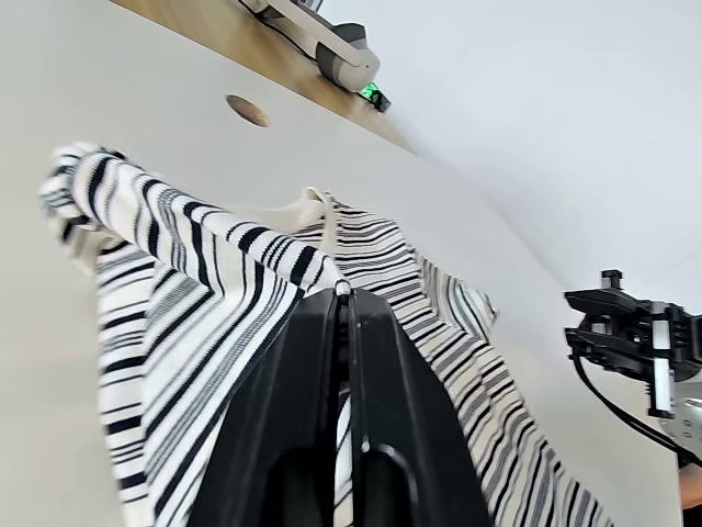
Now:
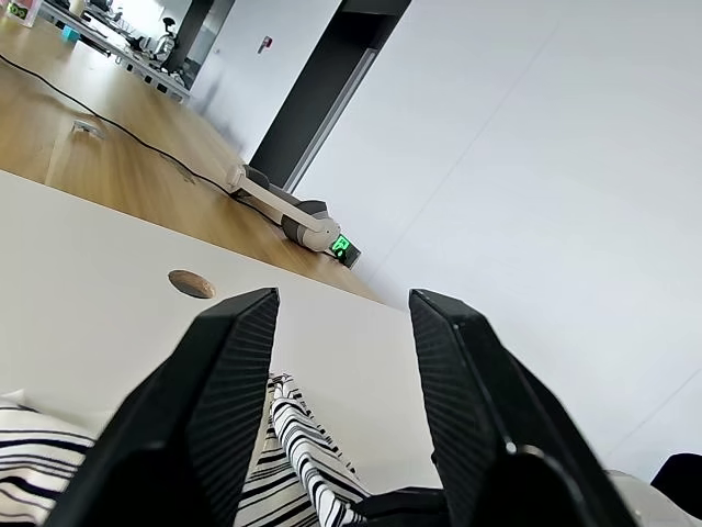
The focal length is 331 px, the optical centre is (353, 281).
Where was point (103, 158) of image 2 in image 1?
out of view
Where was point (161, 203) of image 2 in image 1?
[195, 20]
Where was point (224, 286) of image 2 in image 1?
[275, 116]
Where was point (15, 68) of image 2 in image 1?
out of view
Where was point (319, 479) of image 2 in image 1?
moved
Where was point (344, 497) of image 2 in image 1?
moved
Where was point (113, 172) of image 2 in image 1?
out of view
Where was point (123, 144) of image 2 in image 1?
out of view
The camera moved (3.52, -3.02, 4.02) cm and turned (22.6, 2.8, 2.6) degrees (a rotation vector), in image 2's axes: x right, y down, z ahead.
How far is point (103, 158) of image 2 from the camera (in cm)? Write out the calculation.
Match in image 1: out of view, so can't triangulate
Estimated depth ≈ 49.5 cm
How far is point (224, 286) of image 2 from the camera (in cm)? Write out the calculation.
Match in image 1: (275, 116)
Lens distortion: small
Without the rotation = (275, 116) rotated by (-22.6, -2.8, -2.6) degrees = (263, 261)
Disparity in x = 263 − 224 = 39 px
Pixels from centre = 263 − 353 = -90 px
Depth = (focal length × move right − pixels from centre × move ahead) ÷ disparity = (331 × 3.52 − (-90) × 4.02) ÷ 39 = (1165.12 − (-361.8)) ÷ 39 = 1526.92 ÷ 39 = 39.2 cm
